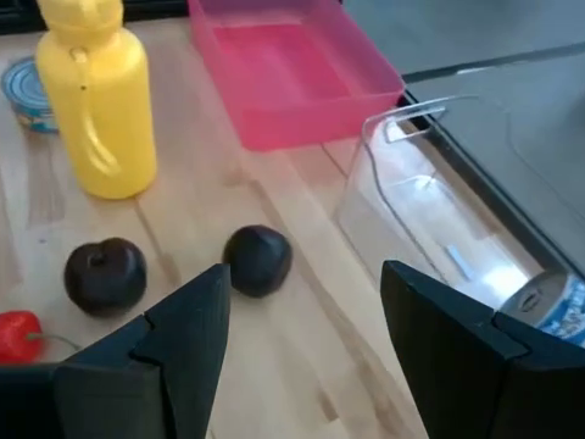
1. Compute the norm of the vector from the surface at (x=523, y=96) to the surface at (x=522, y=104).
7.8cm
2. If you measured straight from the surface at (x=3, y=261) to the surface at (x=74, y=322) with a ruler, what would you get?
8.0cm
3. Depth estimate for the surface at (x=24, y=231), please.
32.0cm
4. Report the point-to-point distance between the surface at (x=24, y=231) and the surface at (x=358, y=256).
29.1cm
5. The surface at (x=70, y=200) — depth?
34.5cm
